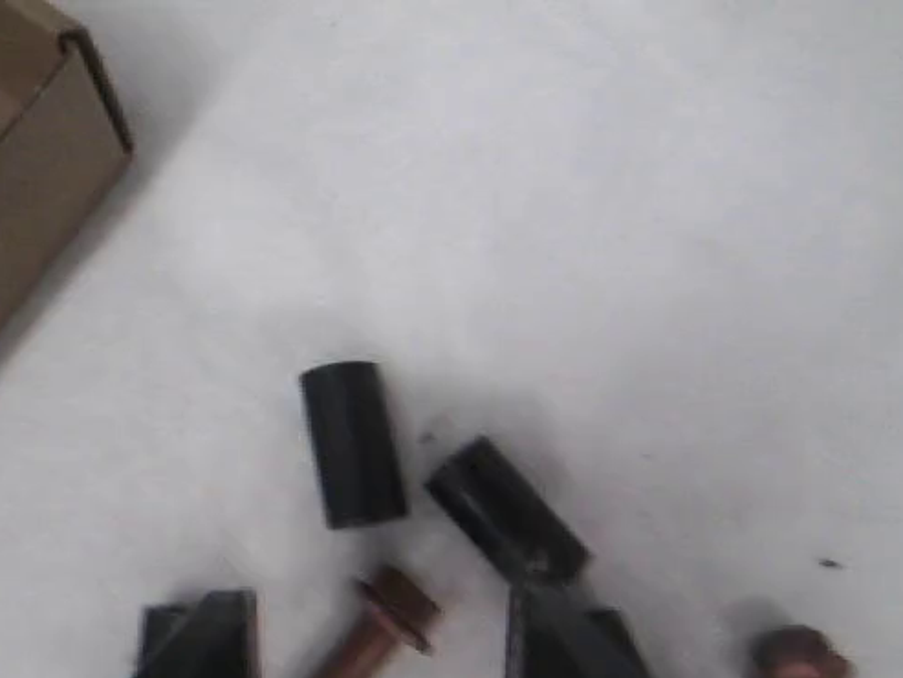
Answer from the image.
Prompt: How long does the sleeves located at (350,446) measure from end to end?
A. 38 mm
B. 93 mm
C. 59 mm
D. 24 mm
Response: A

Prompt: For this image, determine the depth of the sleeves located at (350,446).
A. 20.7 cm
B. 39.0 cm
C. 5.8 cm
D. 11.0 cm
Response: A

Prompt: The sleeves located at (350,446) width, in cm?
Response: 2.0 cm.

